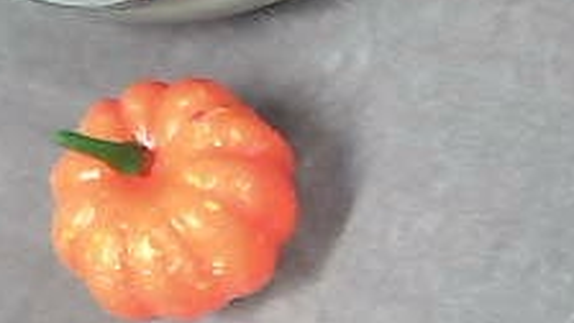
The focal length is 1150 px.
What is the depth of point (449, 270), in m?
0.374
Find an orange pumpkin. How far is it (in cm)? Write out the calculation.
Position in the image: (178, 203)
Edges: (55, 198), (295, 198)
Span in the image = 295 - 55 = 240 px
Real span ≈ 8.0 cm
Distance from the camera = focal length × real span / span in the image = 1150 × 8.0 / 240 = 38.3 cm
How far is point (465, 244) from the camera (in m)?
0.375
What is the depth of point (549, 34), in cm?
38.7
